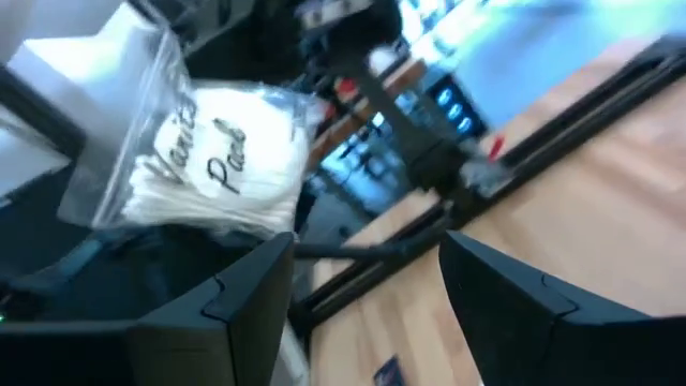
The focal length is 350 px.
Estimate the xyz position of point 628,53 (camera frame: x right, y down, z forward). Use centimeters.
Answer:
(47.4, -22.7, 56.9)

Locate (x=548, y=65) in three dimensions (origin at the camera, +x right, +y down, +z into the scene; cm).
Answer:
(132.6, -80.2, 221.7)

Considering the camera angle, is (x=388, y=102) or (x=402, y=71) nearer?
(x=388, y=102)

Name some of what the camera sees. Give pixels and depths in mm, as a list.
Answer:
- white packet (214,161): 165 mm

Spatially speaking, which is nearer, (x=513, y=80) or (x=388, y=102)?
(x=388, y=102)

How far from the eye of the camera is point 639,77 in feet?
1.65

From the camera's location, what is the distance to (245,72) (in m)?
0.22

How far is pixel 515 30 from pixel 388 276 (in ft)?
10.26

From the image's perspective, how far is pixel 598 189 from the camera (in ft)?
1.45

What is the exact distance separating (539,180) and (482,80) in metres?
2.50

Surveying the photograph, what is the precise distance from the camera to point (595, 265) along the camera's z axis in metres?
0.38

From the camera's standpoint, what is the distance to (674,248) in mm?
339

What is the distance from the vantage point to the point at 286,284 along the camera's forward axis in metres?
0.09

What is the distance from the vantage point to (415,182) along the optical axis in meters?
0.53

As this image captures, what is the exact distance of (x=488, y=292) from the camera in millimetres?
81

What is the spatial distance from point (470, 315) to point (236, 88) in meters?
0.15

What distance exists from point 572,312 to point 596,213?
450 mm

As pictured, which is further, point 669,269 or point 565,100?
point 565,100
